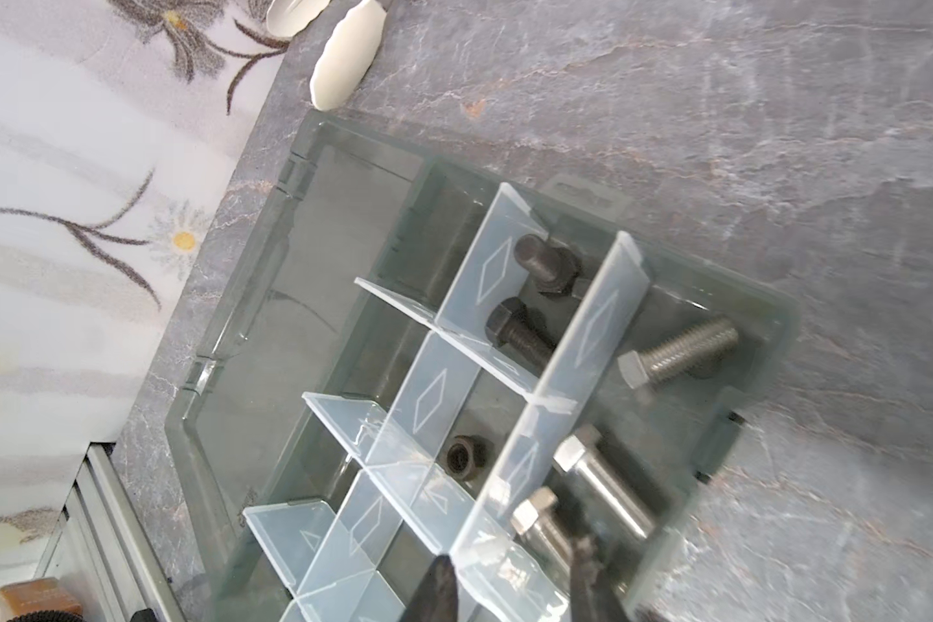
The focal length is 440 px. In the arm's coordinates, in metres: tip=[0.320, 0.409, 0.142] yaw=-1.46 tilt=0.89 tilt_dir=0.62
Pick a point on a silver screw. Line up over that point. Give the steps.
Silver screw: at (704, 341)
Spot straight below the gripper: (640, 521)
Error right in the image ≈ 0.034 m
Error up in the image ≈ 0.069 m
Image right, in the arm's axes = (cos(yaw), sin(yaw)) = (cos(-1.46), sin(-1.46)) = (0.111, -0.994)
Image up, in the arm's axes = (-sin(yaw), cos(yaw)) = (0.994, 0.111)
Move = error right * image right + error up * image up = 0.034 * (0.111, -0.994) + 0.069 * (0.994, 0.111) = (0.072, -0.026) m
Target = tip + move = (0.320, 0.409) + (0.072, -0.026) = (0.392, 0.383) m
Distance to move = sqrt(0.072^2 + (-0.026)^2) = 0.077 m
Lined up already (within 0.02 m)? 0.077 >= 0.02, so no
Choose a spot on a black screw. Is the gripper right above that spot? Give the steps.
Black screw: at (553, 265)
Spot straight below the gripper: (640, 521)
Error right in the image ≈ -0.030 m
Error up in the image ≈ 0.112 m
Image right, in the arm's axes = (cos(yaw), sin(yaw)) = (cos(-1.46), sin(-1.46)) = (0.111, -0.994)
Image up, in the arm's axes = (-sin(yaw), cos(yaw)) = (0.994, 0.111)
Move = error right * image right + error up * image up = -0.030 * (0.111, -0.994) + 0.112 * (0.994, 0.111) = (0.108, 0.042) m
Target = tip + move = (0.320, 0.409) + (0.108, 0.042) = (0.428, 0.451) m
Distance to move = sqrt(0.108^2 + 0.042^2) = 0.116 m
Lined up (within 0.02 m)? 0.116 >= 0.02, so no
